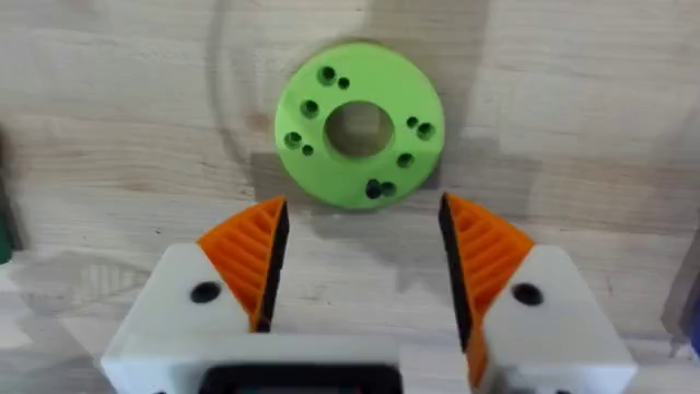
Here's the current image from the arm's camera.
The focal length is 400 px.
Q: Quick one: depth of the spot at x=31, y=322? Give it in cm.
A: About 29.8 centimeters.
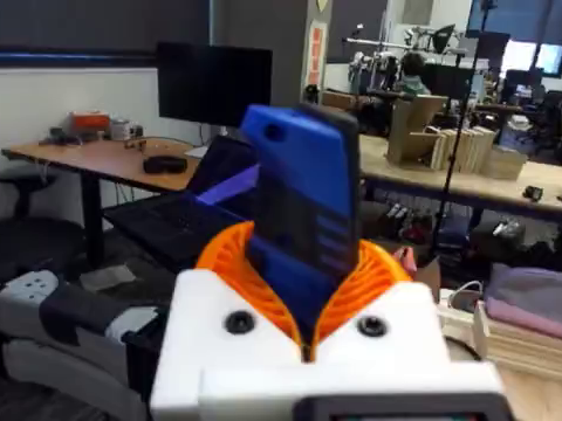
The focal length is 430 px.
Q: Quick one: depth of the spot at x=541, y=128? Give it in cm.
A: About 551.2 centimeters.
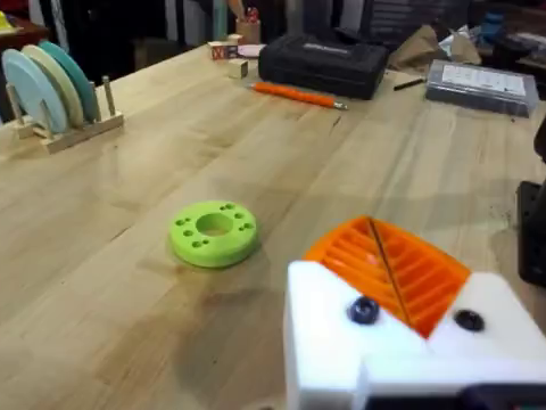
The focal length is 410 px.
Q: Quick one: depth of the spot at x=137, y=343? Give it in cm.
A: About 32.7 centimeters.
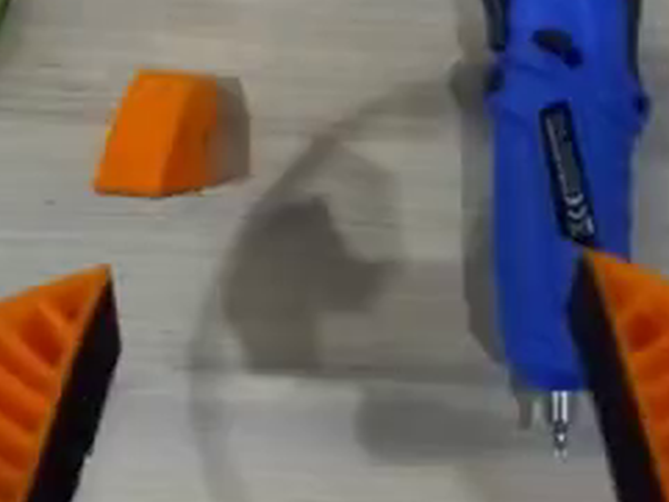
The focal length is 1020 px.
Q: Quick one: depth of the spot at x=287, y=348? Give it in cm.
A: About 38.0 centimeters.
